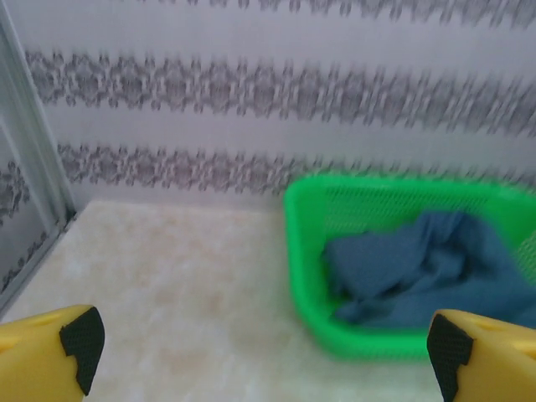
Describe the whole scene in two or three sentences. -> A bright green basket holding a crumpled dark blue cloth sits on the right of a mottled beige surface. Behind it is a pale wall or panel with horizontal bands of grey ornamental pattern. Two yellow gripper fingers with dark tips show at the lower left and right edges, and the view is rather blurry.
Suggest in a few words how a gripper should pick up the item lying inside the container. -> Pinch a raised fold and lift.
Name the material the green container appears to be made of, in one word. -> Plastic
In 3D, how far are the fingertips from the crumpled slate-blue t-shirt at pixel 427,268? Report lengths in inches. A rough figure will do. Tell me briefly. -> That's about 15 inches.
